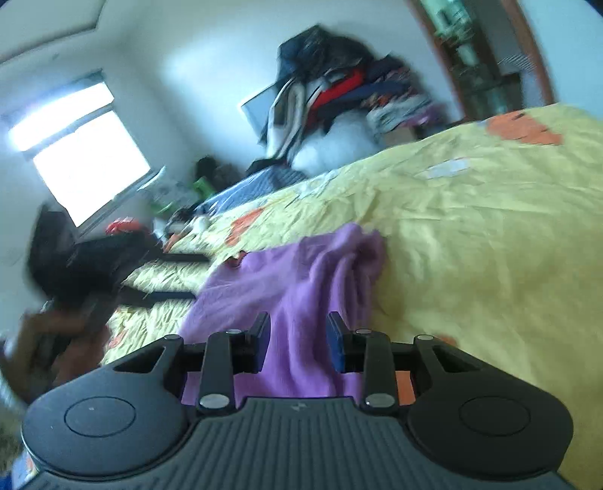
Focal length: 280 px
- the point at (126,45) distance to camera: 2.2 m
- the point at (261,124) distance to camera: 2.5 m
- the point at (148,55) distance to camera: 2.3 m
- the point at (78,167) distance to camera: 1.9 m
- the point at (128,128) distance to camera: 2.3 m
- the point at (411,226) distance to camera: 0.3 m
